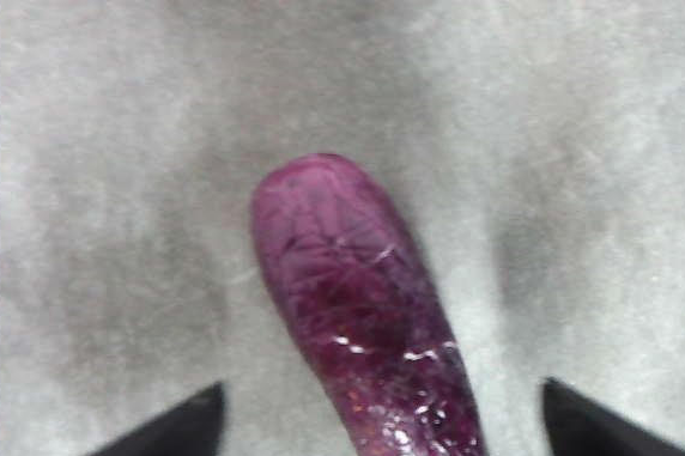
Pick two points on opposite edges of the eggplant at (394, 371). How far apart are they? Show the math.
Real span ~ 3.5 cm
Edges: (332, 401), (455, 343)
Span in pixels = sqrt((455 - 332)**2 + (401 - 343)**2) = 136 px
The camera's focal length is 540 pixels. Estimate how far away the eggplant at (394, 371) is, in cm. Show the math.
Distance = focal length * real span / span in pixels = 540 * 3.5 / 136 = 13.9 cm
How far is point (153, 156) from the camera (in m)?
0.16
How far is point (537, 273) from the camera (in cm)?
17.0
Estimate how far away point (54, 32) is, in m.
0.15
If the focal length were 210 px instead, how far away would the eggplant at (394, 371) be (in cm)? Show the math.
Distance = focal length * real span / span in pixels = 210 * 3.5 / 136 = 5.4 cm
